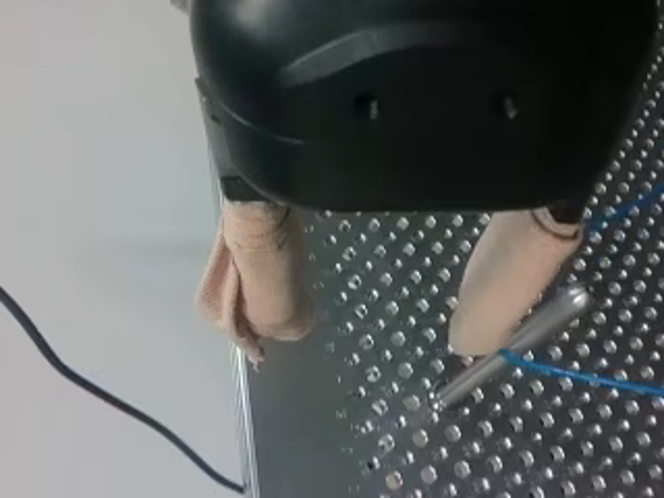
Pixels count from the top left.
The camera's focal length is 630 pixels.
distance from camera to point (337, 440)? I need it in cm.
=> Its depth is about 34.3 cm.
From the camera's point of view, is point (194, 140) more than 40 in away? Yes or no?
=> No
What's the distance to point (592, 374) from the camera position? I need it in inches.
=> Estimated at 15.4 in.
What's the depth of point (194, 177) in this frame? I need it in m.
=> I'd estimate 0.412 m.
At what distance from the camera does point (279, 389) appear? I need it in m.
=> 0.352 m.
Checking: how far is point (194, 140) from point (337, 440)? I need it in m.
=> Estimated: 0.218 m.
